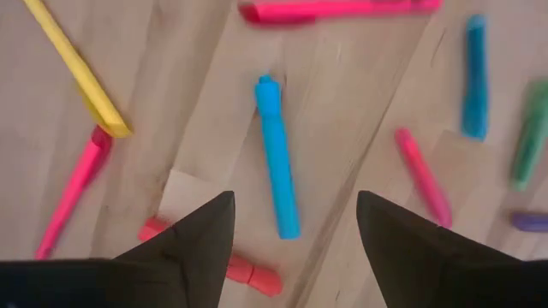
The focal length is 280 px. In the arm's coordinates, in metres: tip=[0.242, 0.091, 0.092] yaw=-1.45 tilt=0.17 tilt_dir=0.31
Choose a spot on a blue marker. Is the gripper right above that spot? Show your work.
Blue marker: at (278, 162)
Going straight down, the gripper lands at: (290, 156)
Error right in the picture ~ -0.009 m
Error up in the picture ~ -0.005 m
Picture right, in the arm's axes = (cos(yaw), sin(yaw)) = (cos(-1.45), sin(-1.45)) = (0.121, -0.993)
Picture up, in the arm's axes = (-sin(yaw), cos(yaw)) = (0.993, 0.121)
Move = error right * picture right + error up * picture up = -0.009 * (0.121, -0.993) + (-0.005) * (0.993, 0.121) = (-0.006, 0.008) m
Goal = tip + move = (0.242, 0.091) + (-0.006, 0.008) = (0.236, 0.099) m
Length of the move = sqrt((-0.006)**2 + 0.008**2) = 0.010 m
Lined up (within 0.02 m)? 0.010 < 0.02, so yes
